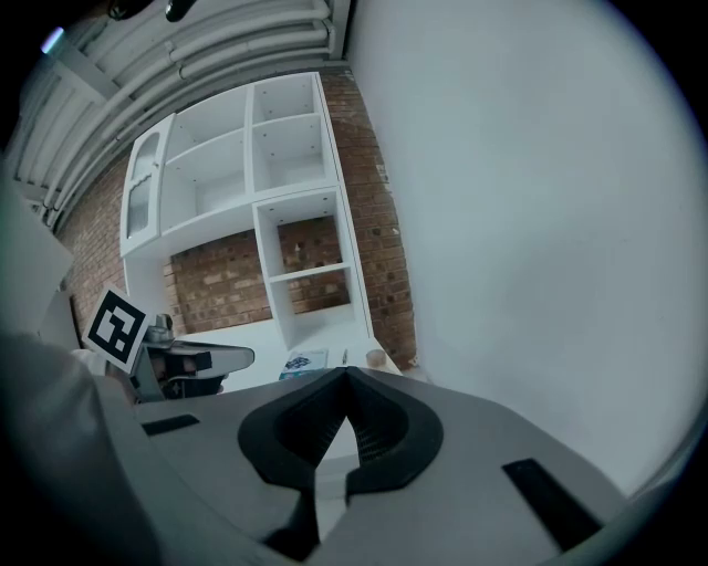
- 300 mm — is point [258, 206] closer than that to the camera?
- no
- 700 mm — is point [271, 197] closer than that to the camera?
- yes
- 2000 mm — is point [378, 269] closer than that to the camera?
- yes
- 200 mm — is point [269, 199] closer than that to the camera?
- no
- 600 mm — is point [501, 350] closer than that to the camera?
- yes
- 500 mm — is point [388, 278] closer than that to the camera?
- no
